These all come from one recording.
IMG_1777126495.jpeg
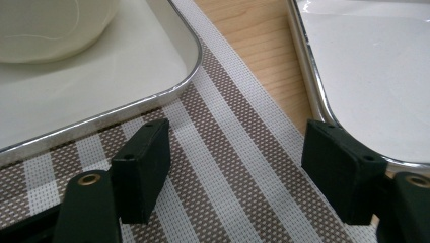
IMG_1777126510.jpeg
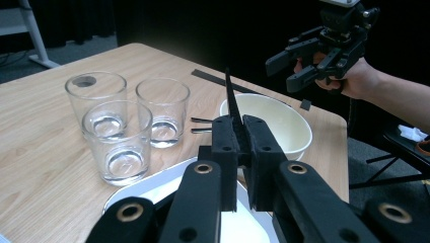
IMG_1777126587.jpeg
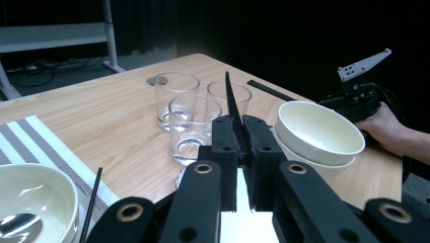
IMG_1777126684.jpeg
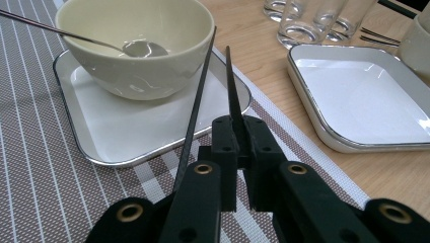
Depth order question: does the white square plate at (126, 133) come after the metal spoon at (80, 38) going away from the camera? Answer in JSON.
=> {"answer": true}
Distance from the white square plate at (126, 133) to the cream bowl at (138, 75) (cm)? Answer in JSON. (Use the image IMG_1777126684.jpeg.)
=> {"answer_cm": 5.6}
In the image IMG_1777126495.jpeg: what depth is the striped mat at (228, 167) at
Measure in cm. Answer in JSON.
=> {"answer_cm": 10.5}
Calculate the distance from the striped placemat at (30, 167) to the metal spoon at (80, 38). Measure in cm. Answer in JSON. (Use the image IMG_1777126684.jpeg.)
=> {"answer_cm": 10.1}
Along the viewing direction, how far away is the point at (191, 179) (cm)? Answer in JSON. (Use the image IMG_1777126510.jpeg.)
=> {"answer_cm": 6.6}
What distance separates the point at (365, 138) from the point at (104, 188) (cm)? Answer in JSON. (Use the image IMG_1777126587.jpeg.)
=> {"answer_cm": 47.4}
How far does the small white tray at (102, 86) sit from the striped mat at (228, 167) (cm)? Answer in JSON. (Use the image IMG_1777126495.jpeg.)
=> {"answer_cm": 8.3}
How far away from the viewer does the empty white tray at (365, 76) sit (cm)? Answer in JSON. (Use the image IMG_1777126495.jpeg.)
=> {"answer_cm": 13.5}
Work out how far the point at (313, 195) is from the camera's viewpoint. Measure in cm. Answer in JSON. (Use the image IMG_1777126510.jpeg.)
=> {"answer_cm": 5.9}
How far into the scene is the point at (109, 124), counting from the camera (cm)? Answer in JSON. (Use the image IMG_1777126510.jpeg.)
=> {"answer_cm": 28.4}
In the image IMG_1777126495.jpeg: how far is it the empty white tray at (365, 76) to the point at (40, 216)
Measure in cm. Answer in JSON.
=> {"answer_cm": 16.8}
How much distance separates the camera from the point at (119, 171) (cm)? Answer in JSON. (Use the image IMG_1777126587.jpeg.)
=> {"answer_cm": 30.0}
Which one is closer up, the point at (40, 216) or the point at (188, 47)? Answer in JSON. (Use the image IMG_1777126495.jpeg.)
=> {"answer": "point at (40, 216)"}
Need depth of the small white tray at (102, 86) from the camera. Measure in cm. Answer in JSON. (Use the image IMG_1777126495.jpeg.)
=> {"answer_cm": 12.2}
